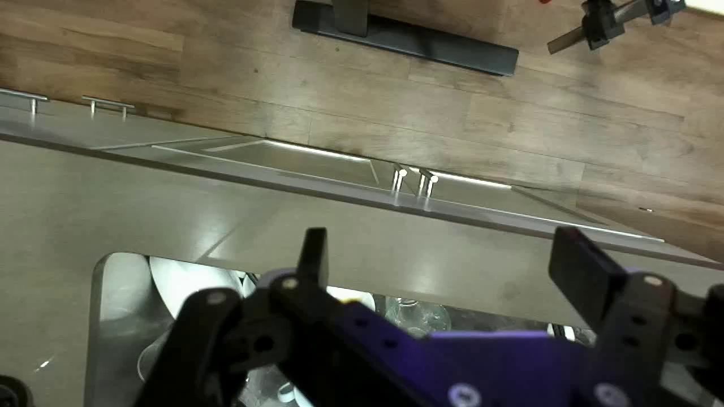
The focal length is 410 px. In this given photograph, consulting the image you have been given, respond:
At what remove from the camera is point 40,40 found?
4.162ft

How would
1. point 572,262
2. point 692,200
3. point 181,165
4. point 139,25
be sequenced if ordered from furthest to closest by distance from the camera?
point 692,200, point 139,25, point 181,165, point 572,262

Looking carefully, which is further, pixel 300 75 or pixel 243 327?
pixel 300 75

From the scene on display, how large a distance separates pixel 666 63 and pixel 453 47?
2.300 feet

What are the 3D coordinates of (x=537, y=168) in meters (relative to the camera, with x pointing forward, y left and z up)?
(1.386, -0.577, 0.121)

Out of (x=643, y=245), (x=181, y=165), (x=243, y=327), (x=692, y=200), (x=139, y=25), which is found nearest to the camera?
(x=243, y=327)

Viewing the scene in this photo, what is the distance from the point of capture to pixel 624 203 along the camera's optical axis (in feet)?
4.660

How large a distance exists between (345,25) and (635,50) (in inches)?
36.50

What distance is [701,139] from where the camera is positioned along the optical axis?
139.5cm

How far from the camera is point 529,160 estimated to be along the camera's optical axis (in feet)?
4.527

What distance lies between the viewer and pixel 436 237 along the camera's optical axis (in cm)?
44.4

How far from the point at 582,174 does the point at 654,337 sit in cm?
147.6

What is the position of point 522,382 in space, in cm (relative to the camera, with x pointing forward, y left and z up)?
(8.3, -3.2, -3.6)

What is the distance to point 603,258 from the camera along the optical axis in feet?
0.435

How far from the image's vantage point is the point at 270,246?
17.43 inches

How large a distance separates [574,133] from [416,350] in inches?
58.27

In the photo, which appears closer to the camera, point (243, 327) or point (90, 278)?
point (243, 327)

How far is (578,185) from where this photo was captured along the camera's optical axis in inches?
55.20

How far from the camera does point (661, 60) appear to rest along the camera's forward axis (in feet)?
4.382

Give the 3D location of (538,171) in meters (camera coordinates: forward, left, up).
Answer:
(1.388, -0.581, 0.112)

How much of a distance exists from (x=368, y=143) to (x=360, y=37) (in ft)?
1.063

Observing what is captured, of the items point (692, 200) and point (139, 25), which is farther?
point (692, 200)

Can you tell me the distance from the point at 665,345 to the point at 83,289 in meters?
0.532
